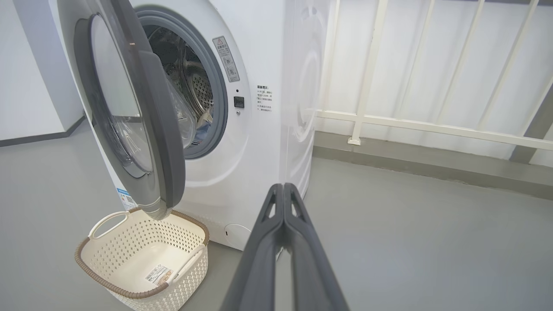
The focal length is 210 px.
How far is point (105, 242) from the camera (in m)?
0.528
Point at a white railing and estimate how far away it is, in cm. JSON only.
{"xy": [357, 118], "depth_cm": 113.1}
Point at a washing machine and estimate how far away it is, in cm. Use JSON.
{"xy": [231, 103], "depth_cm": 42.2}
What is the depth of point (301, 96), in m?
0.486
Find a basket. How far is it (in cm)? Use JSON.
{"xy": [144, 259], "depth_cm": 59.6}
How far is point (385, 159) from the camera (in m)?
1.080
